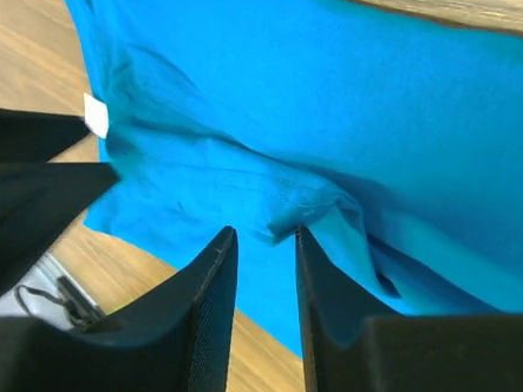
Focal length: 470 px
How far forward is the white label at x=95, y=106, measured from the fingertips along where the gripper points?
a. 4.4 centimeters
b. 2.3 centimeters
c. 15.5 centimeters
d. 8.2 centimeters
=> c.
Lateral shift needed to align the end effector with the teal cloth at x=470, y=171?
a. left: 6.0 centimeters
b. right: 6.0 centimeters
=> b.
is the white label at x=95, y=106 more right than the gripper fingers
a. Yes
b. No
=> b.
